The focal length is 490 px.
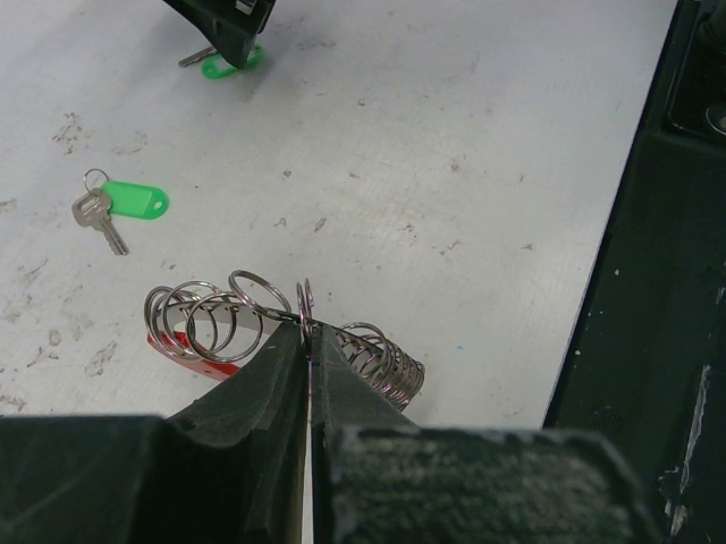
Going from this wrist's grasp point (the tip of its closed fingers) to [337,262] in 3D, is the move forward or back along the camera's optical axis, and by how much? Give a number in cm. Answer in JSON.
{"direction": "forward", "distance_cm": 14.2}

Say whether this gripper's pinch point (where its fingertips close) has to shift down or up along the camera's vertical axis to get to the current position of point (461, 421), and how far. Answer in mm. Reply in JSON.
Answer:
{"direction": "down", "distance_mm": 58}

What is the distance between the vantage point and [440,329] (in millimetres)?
275

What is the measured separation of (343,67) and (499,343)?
0.744ft

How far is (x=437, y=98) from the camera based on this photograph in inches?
13.76

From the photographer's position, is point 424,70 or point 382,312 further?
point 424,70

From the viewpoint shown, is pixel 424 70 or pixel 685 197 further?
pixel 424 70

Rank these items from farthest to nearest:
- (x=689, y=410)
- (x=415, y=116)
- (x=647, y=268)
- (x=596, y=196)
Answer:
(x=415, y=116), (x=596, y=196), (x=647, y=268), (x=689, y=410)

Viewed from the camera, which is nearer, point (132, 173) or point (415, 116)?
point (132, 173)

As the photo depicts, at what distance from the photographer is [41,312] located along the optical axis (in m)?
0.270

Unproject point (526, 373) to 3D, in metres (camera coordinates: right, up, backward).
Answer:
(0.087, -0.054, -0.267)

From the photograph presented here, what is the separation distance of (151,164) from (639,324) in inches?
12.28

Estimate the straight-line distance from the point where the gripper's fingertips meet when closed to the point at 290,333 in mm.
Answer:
20

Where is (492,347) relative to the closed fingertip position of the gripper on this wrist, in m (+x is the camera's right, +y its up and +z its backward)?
(0.087, -0.022, -0.124)

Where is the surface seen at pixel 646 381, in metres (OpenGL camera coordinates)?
(0.148, -0.058, -0.267)

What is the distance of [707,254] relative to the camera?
301 mm

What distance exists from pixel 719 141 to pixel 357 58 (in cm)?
24.8

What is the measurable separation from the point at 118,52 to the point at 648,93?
390 mm

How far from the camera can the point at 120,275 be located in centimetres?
28.2

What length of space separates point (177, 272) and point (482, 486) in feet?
0.917

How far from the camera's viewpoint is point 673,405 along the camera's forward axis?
26.2 centimetres

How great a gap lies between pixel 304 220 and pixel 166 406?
13.3 cm

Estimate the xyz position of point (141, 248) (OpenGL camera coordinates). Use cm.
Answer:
(-13.5, 1.4, -29.0)

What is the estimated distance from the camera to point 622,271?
0.295m

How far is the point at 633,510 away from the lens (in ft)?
0.102

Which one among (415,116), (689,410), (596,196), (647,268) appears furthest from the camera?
(415,116)

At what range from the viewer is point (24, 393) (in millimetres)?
249
